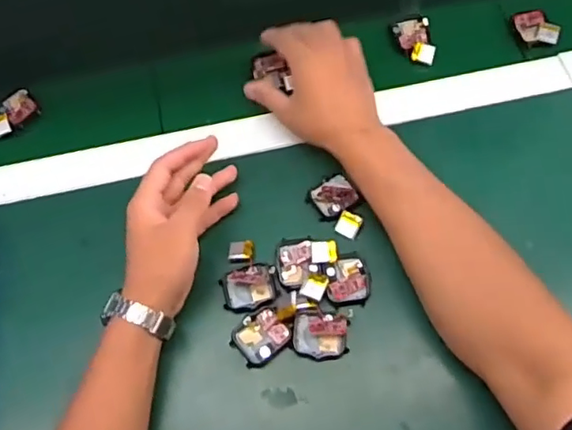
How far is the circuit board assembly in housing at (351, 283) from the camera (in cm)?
49.7
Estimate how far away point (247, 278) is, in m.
0.495
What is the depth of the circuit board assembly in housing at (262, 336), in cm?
48.5
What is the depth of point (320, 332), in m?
0.476
